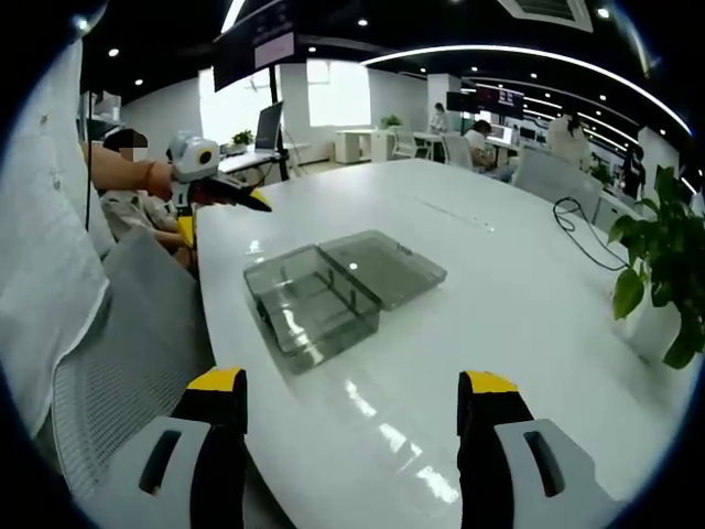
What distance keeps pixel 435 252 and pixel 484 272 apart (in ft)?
0.310

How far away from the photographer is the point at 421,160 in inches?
47.43

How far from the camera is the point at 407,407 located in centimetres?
18.7

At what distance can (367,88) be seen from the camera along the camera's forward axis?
4.507 m

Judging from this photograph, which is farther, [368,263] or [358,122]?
[358,122]

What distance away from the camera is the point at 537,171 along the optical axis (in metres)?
1.009

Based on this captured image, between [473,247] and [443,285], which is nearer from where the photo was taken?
[443,285]

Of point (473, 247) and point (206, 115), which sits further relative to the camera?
point (206, 115)

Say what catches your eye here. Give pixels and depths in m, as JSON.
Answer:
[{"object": "box", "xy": [310, 303], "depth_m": 0.306}]

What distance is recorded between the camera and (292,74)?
11.845 feet

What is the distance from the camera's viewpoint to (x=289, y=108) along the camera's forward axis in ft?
13.197

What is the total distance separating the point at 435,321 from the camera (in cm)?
27.2

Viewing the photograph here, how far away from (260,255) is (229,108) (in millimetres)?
4857

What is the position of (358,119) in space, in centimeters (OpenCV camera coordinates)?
(12.5, -366.0, 484.8)

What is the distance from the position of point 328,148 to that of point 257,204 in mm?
5330

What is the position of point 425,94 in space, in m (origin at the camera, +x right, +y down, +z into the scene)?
(2.116, -5.138, 5.168)

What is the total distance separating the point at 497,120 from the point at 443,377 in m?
4.409

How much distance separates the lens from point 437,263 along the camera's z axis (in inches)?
14.60
